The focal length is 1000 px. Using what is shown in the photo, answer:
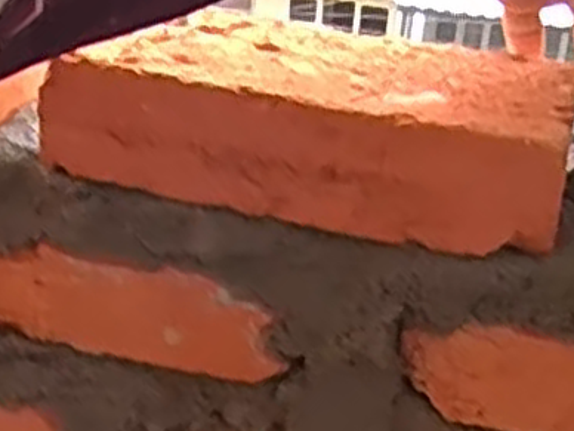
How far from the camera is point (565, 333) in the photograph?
0.343m

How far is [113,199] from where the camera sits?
0.378 m

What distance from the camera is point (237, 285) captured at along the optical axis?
37.4 cm

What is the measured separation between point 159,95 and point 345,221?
0.260 feet

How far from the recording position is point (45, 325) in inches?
16.11

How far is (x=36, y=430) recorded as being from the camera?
41.7cm

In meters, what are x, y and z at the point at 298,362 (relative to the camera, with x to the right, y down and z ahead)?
(0.004, 0.055, 0.378)

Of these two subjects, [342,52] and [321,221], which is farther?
[342,52]

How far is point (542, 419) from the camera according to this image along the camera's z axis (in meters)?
0.361

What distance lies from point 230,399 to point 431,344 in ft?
0.285

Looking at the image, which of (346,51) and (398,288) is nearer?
(398,288)

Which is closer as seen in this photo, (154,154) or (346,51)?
(154,154)

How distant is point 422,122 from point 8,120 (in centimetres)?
17.6

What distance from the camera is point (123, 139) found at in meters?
0.363

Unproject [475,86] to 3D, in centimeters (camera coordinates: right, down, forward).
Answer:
(7.0, -4.8, 36.8)

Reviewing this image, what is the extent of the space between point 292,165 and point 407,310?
0.067 meters

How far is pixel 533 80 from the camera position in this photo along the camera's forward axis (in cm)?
38.1

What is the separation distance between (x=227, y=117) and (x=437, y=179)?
76 mm

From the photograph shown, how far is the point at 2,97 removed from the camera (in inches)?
16.21

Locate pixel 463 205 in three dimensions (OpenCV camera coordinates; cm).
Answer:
(6.0, -0.3, 33.7)
